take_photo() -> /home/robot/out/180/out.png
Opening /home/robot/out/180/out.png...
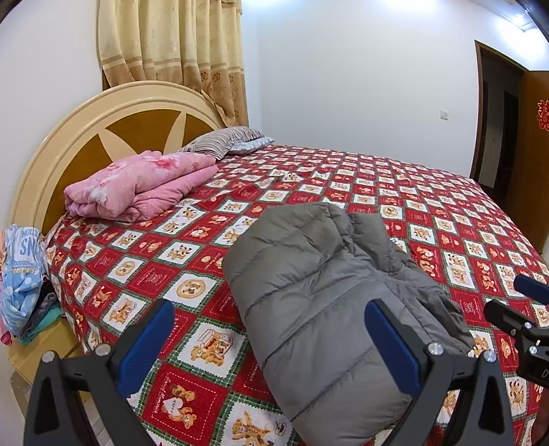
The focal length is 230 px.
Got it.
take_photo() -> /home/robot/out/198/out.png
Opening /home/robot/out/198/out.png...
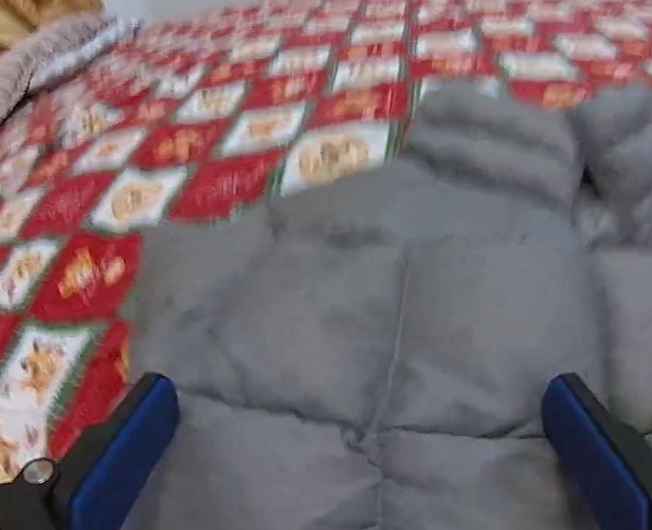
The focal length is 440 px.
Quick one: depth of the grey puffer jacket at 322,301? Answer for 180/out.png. 242 millimetres
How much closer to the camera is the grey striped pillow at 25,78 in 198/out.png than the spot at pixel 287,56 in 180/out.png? 1145 millimetres
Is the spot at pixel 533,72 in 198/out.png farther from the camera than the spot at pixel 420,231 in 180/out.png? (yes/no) No
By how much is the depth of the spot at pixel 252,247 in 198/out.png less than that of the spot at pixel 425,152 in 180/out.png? 1730 millimetres
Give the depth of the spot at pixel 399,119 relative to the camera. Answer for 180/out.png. 1925 millimetres
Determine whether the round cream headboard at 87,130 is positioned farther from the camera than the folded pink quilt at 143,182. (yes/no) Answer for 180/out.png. Yes
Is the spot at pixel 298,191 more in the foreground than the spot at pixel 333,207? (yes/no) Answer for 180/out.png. No
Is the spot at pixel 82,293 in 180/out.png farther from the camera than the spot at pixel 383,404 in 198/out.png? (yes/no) Yes
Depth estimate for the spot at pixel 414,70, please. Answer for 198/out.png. 442 millimetres
